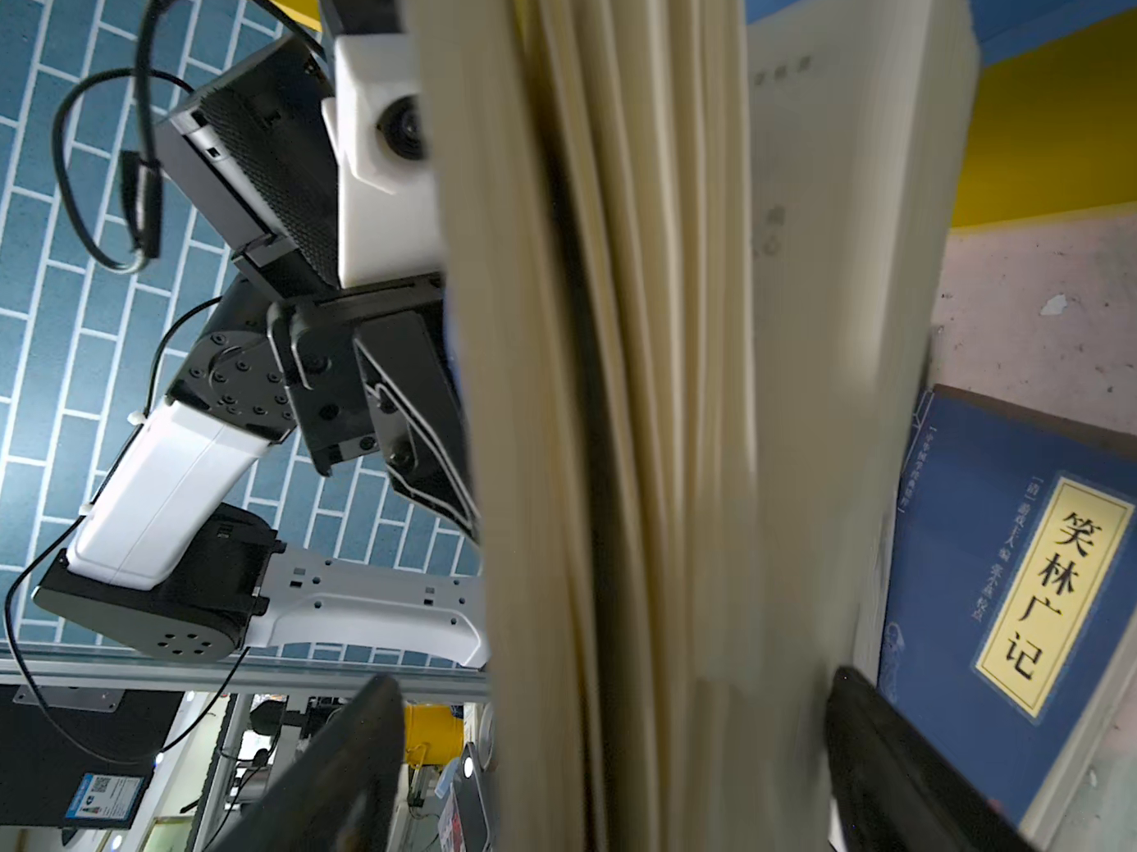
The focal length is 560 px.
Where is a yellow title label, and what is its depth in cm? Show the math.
Position in the image: (1085, 518)
Edge pixels: (1006, 694), (1097, 491)
Span in the image = √((1097 − 1006)² + (694 − 491)²) = 222 px
Actual span ≈ 9.1 cm
Distance from the camera = focal length × actual span / span in the image = 560 × 9.1 / 222 = 23.0 cm
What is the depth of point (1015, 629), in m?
0.247
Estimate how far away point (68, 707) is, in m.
0.695
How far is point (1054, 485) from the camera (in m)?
0.248
